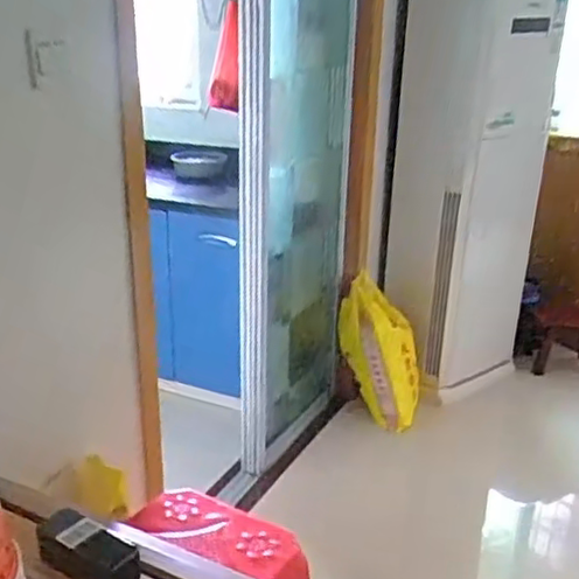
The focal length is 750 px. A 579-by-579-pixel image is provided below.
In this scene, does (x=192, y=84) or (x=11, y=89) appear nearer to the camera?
(x=11, y=89)

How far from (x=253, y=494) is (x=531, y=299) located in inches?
51.02

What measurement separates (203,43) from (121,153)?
1.23m

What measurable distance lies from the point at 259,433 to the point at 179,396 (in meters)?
0.35

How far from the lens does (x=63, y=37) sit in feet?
3.86

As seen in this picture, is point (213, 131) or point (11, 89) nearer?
point (11, 89)

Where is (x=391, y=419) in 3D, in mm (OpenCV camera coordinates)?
(332, 427, 2465)

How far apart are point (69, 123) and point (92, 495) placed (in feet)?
2.22

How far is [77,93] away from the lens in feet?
4.19

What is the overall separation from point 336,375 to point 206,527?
4.149ft

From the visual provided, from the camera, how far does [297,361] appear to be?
7.662 feet

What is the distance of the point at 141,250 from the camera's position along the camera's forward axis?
168.5 cm

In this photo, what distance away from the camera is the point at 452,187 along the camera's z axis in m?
2.43

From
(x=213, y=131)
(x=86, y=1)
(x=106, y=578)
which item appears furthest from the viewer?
(x=213, y=131)

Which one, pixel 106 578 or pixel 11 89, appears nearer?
pixel 106 578

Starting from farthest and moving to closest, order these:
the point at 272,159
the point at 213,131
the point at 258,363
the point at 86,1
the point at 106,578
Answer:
the point at 213,131, the point at 258,363, the point at 272,159, the point at 86,1, the point at 106,578

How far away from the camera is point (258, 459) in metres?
2.30

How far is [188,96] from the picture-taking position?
2.87 meters

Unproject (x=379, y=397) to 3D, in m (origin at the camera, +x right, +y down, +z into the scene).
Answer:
(0.291, 0.352, 2.448)

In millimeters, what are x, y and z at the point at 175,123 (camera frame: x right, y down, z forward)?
(-413, -598, 2717)

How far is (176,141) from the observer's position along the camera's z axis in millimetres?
2674

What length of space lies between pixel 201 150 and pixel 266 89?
0.70 meters

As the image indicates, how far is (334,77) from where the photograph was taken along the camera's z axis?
2233mm
